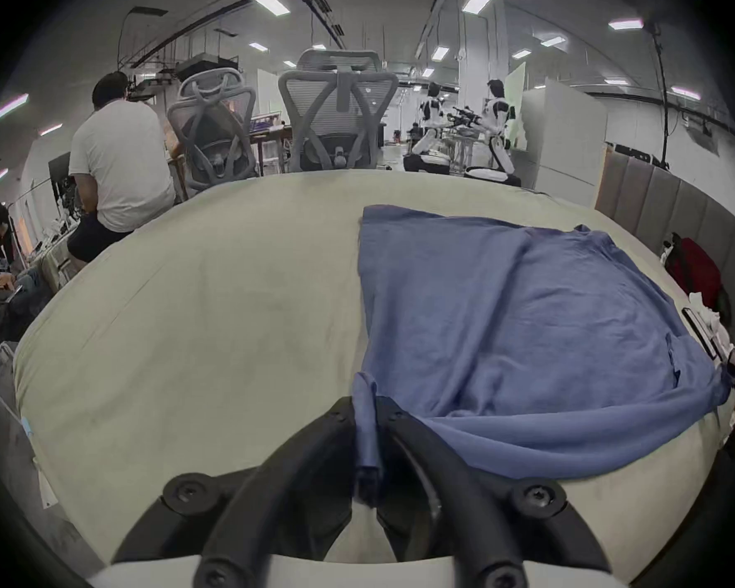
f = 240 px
How far away does the spot at column 433, row 282 sit from the point where this was shot (m)? Roughly is fine. Reply in plain English.
Roughly 0.24 meters.
How far away does the spot at column 502, row 143 sit from the point where this was shot (m)? Roughly is fine. Reply in plain English.
Roughly 2.16 meters.
How far away does the spot at column 346, row 374 sit from the point where this was shot (m)? Roughly is fine. Reply in plain English.
Roughly 0.16 meters.
How far away does the spot at column 225, row 264 sit from the point where this was shot (m)? Roughly is fine. Reply in plain English.
Roughly 0.28 meters.
How far away does the spot at column 327, row 394 sit from the point where this was shot (m)? Roughly is fine. Reply in plain English.
Roughly 0.14 meters.
